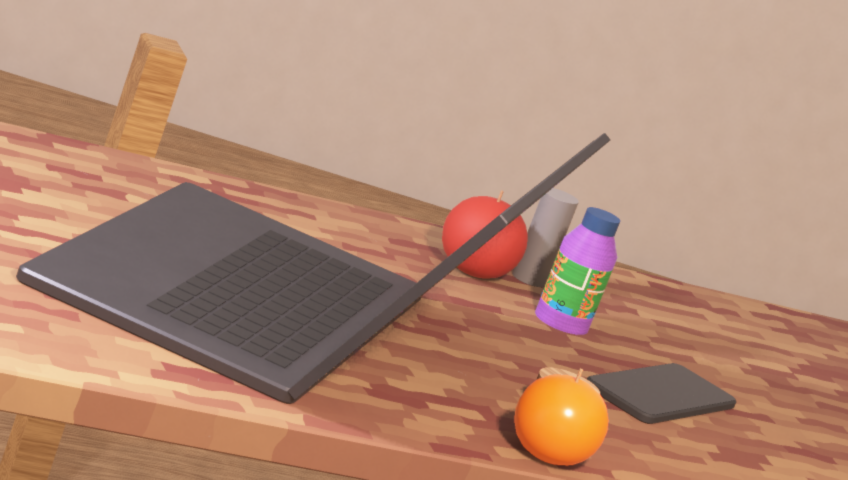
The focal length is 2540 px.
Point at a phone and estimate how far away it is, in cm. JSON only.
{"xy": [661, 393], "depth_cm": 203.6}
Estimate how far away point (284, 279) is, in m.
1.963
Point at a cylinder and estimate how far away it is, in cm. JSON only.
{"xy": [545, 237], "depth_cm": 219.2}
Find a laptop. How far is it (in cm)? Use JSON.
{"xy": [243, 285], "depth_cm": 192.0}
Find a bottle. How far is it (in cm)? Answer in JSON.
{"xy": [580, 273], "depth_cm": 210.5}
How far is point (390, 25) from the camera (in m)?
5.210
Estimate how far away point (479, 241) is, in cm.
170.0
